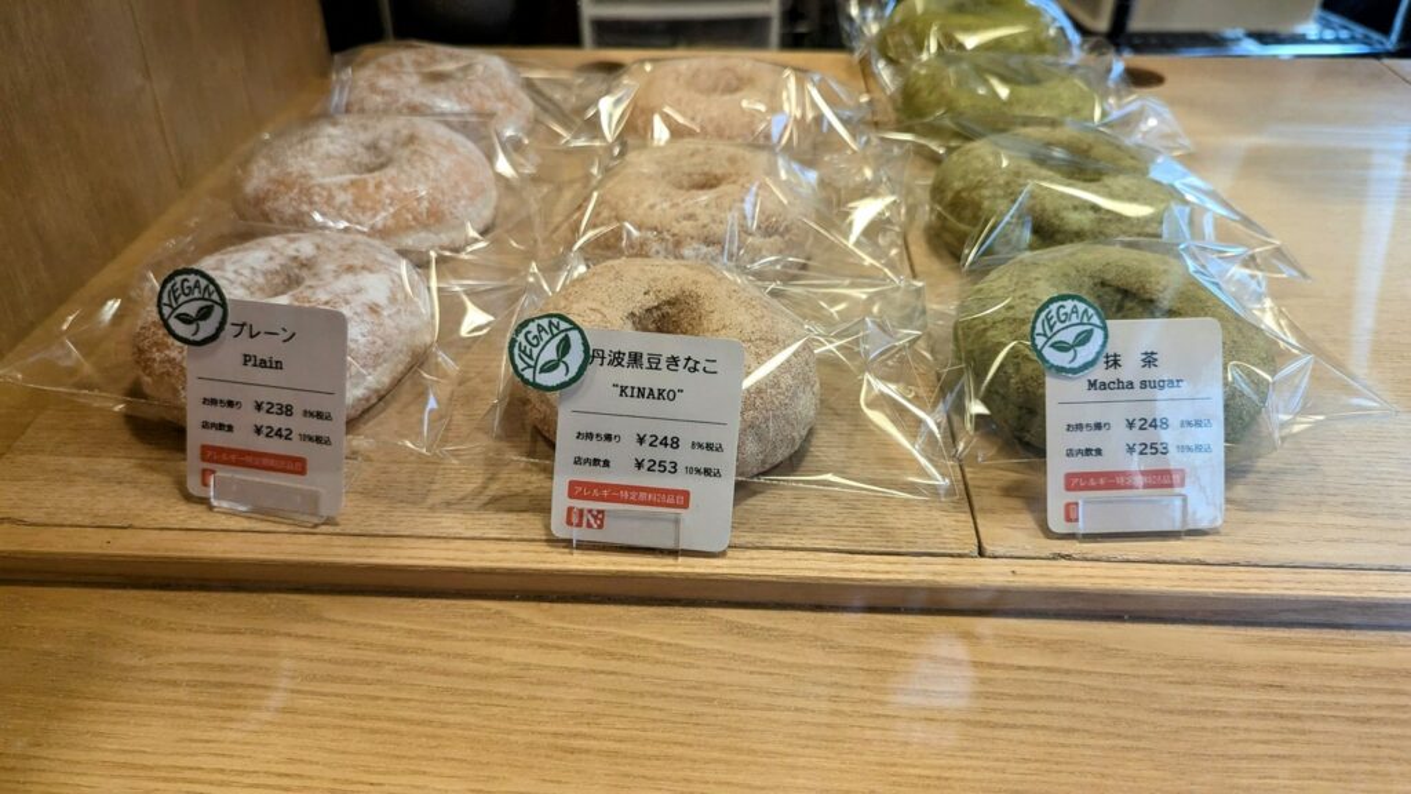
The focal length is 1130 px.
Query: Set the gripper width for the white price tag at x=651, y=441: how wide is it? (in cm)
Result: ~5.6 cm
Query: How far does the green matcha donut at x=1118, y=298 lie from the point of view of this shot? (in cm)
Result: ~34.4 cm
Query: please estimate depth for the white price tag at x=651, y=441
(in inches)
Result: ~11.5 in
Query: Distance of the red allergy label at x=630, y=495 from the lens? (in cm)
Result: ~29.6 cm
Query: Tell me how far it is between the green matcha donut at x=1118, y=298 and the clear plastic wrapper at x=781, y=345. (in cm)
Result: ~10.6 cm
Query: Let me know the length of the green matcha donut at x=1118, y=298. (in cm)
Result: ~9.4 cm
